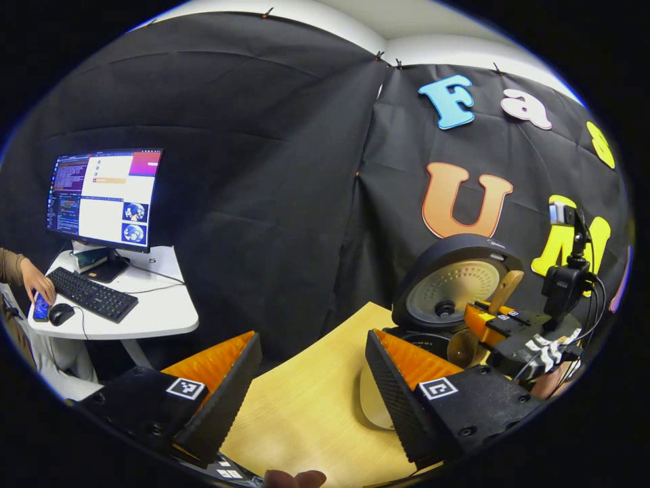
the table at (306, 407) or the desk at (157, 312) in front: the table
pixel (336, 392) or pixel (239, 154) in front: pixel (336, 392)
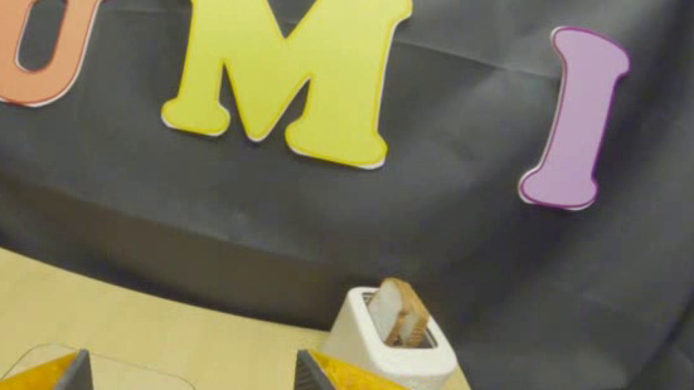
pixel (446, 291) or the tabletop at (173, 347) in front: the tabletop at (173, 347)
pixel (82, 264) or pixel (402, 373) in front: pixel (402, 373)
